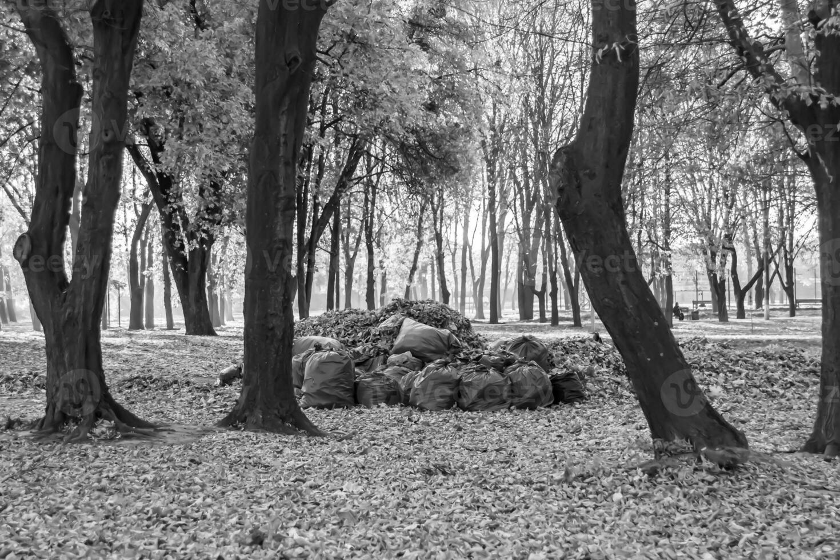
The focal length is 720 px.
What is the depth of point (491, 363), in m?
8.516
